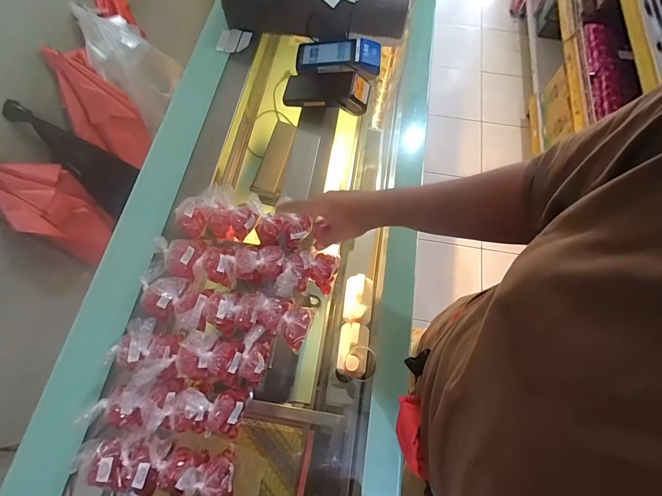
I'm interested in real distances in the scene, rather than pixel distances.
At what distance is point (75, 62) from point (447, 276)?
1.616 meters

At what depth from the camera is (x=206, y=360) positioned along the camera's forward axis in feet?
1.775

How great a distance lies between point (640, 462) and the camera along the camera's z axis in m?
0.179

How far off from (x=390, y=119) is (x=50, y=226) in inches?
47.89

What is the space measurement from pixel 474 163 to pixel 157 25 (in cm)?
164.6

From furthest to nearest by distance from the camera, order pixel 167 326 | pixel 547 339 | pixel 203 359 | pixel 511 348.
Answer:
1. pixel 167 326
2. pixel 203 359
3. pixel 511 348
4. pixel 547 339

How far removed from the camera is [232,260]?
603 mm

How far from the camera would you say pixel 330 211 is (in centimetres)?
54.7

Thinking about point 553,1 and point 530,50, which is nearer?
point 553,1

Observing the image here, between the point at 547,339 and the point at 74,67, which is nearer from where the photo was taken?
the point at 547,339

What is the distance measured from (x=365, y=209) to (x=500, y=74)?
1.876m

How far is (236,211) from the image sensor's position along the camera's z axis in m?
0.614

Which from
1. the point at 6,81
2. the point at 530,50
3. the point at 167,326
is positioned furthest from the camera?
the point at 530,50

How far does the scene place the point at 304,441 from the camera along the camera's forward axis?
705 millimetres

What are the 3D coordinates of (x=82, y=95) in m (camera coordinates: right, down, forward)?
(-0.743, -0.457, 1.002)

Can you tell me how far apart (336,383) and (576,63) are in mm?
1536

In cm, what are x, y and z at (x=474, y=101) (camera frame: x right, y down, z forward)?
(84.1, -85.9, 196.1)

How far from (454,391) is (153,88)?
131.6 centimetres

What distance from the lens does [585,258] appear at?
235mm

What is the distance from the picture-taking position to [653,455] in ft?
0.572

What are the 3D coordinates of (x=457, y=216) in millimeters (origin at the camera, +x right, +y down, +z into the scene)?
(181, -45, 478)

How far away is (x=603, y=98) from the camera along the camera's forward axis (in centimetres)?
123.4
